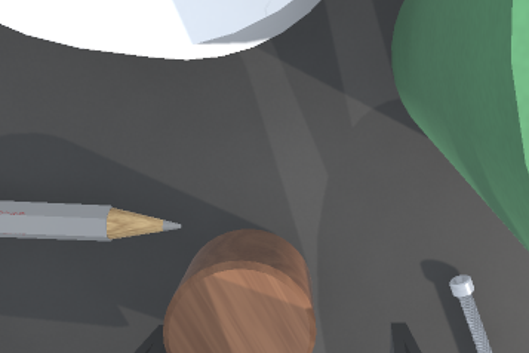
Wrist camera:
- sensor-to-bolt distance (millimeters): 154
- axial distance tip to the pencil (millimeters): 6
- left/right shift for the bolt (millimeters; use signs: + is right): 52
- fingertips to the spot at pixel (68, 276) (millimeters): 60
